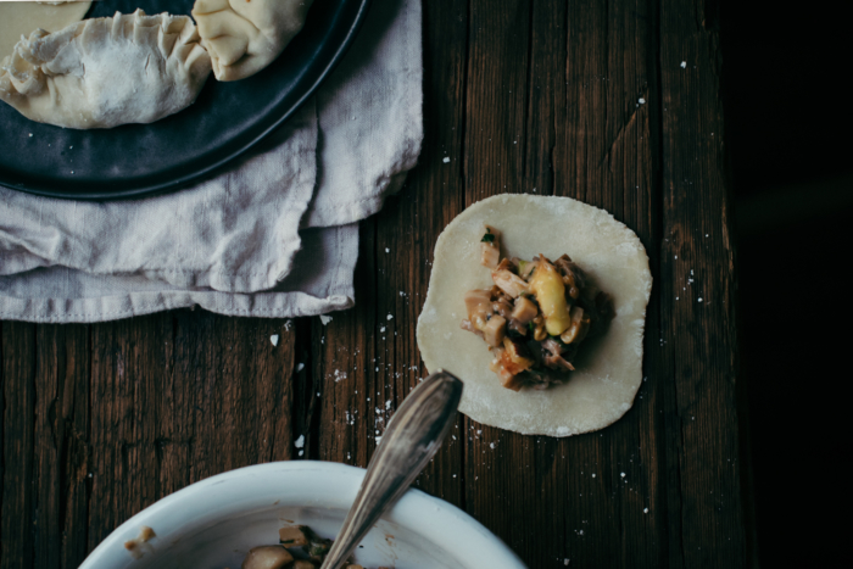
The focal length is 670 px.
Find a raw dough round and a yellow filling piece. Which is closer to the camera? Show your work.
Raw dough round: pixel (595, 358), depth ≈ 29.2 cm
Yellow filling piece: pixel (551, 297), depth ≈ 26.5 cm
Comparison: 26.5 < 29.2
Answer: yellow filling piece
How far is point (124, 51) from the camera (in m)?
0.27
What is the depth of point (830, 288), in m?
0.41
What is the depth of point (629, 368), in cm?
29.2
